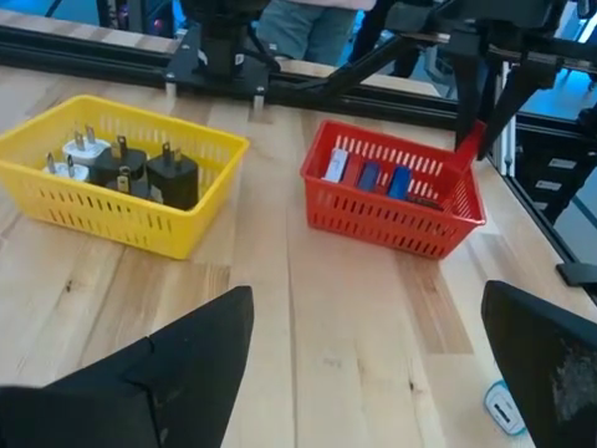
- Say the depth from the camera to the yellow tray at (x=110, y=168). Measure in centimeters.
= 31.2
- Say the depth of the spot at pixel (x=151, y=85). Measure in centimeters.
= 52.1
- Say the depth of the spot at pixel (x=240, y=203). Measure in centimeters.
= 37.1
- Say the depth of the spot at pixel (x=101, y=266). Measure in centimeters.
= 29.3
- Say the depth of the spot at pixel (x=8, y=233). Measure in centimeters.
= 30.6
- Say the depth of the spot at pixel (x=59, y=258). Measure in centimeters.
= 29.4
